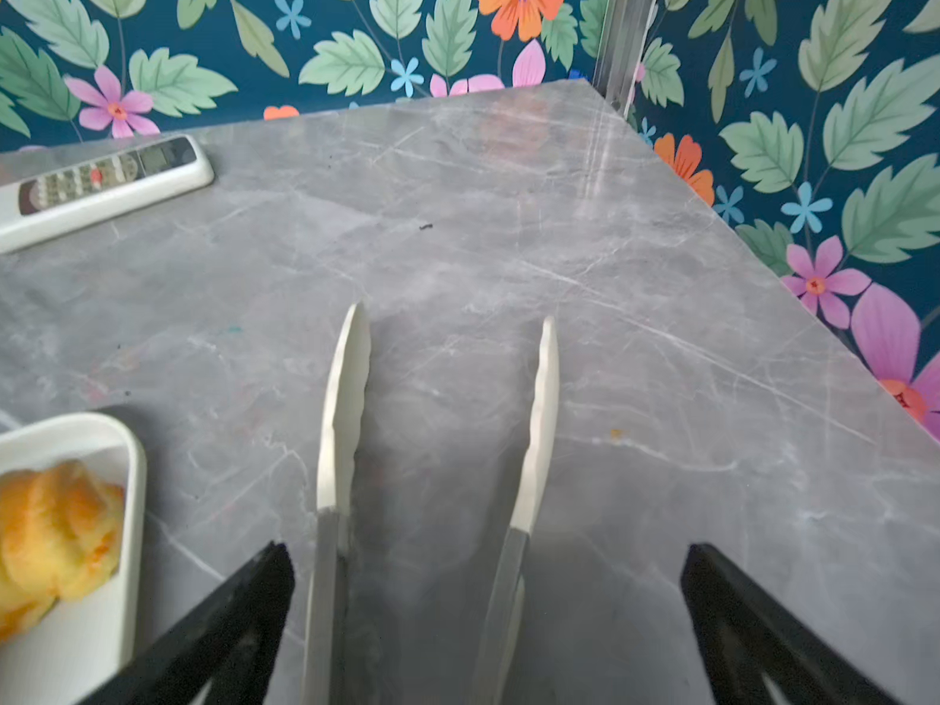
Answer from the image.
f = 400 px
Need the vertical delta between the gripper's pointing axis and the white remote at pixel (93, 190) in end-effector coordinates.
Up 5.0 centimetres
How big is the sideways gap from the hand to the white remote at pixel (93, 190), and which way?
Left 25.2 centimetres
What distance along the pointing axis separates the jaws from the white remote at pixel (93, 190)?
21.3 centimetres
